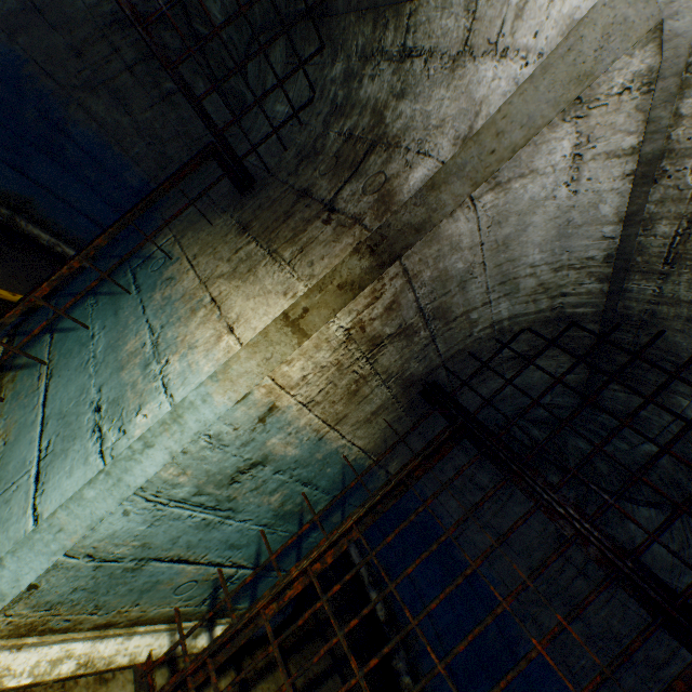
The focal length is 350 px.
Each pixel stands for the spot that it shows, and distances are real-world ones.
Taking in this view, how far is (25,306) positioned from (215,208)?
1.11m

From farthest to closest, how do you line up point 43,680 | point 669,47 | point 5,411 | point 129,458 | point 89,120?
point 89,120 > point 5,411 > point 43,680 > point 129,458 > point 669,47

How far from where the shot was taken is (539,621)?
3328 millimetres

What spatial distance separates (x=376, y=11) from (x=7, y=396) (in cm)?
269

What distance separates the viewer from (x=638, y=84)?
92cm

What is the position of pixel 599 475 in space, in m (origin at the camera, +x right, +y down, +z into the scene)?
(2.50, 1.27, 3.41)

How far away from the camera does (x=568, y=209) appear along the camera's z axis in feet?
4.17

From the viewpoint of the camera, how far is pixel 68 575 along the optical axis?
4.36 feet

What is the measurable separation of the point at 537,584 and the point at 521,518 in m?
3.14

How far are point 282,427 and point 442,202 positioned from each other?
3.64 feet

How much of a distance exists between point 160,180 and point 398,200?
4869 mm

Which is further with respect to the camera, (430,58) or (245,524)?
(245,524)

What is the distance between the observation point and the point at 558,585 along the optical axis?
3.48 metres

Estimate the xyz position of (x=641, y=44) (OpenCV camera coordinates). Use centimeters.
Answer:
(74, -75, 86)

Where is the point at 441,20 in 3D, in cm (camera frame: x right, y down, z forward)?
(34, -115, 122)

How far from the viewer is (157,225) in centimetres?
240

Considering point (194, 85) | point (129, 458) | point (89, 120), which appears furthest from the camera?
point (194, 85)

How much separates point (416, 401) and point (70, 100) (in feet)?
15.4

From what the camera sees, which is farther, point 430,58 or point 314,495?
point 314,495

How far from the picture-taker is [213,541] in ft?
5.64

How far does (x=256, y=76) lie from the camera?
264 cm

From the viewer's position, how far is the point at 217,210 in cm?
208
